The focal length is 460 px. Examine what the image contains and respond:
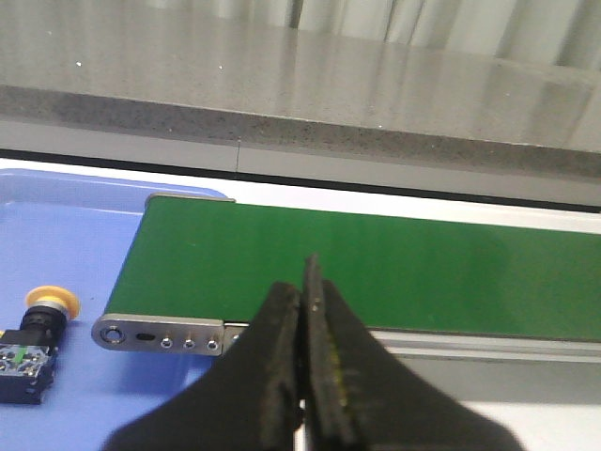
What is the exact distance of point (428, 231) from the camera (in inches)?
17.19

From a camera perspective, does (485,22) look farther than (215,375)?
Yes

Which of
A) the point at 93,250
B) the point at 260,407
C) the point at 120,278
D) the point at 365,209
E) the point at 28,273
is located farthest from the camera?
the point at 365,209

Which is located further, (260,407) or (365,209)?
(365,209)

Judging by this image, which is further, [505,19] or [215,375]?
[505,19]

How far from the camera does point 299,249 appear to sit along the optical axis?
384mm

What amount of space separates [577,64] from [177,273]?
1296mm

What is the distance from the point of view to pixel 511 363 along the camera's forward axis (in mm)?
405

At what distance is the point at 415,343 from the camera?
0.328 meters

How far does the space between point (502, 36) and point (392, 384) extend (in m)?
1.330

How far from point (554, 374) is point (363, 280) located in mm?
196

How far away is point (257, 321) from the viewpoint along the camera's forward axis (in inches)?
3.74

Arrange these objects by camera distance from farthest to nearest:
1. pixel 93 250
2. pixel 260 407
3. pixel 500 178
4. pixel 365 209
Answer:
pixel 500 178 → pixel 365 209 → pixel 93 250 → pixel 260 407

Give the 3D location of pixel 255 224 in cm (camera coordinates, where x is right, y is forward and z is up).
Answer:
(-4.0, 40.6, -1.7)

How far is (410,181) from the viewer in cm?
64.1

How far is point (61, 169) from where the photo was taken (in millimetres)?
555

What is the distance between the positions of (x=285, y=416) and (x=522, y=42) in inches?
53.72

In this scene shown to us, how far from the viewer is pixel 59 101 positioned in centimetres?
53.4

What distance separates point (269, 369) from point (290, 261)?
29.3 centimetres

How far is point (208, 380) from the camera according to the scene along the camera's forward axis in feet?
0.240

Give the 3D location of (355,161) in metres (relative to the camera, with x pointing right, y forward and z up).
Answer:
(0.072, 0.615, 0.058)

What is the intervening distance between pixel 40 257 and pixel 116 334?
0.594ft

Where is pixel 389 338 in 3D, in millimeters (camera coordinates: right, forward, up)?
(62, 323, -94)
